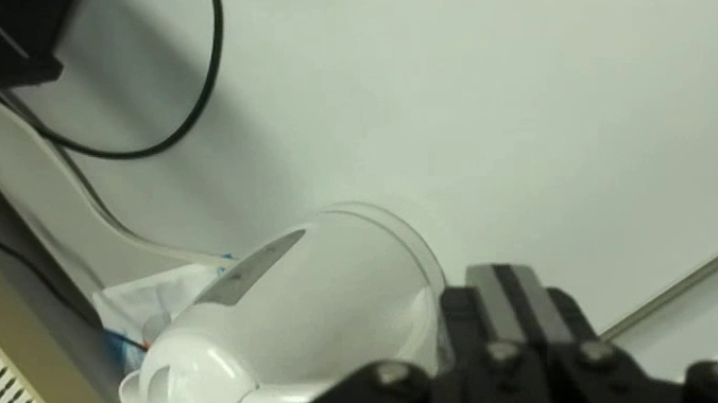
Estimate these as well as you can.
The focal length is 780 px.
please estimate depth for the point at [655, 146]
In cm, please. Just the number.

48.6

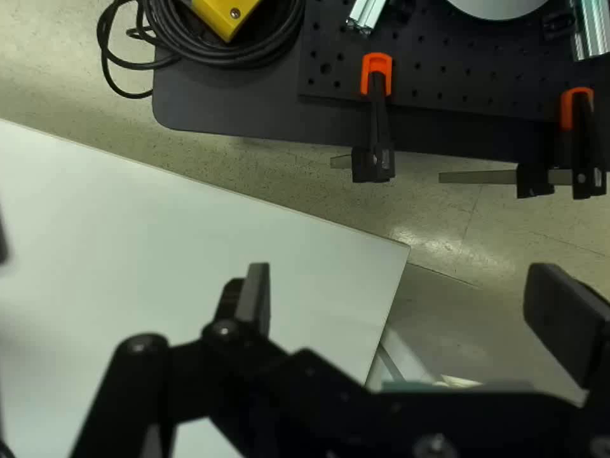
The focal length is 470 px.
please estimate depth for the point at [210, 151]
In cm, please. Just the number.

133.6

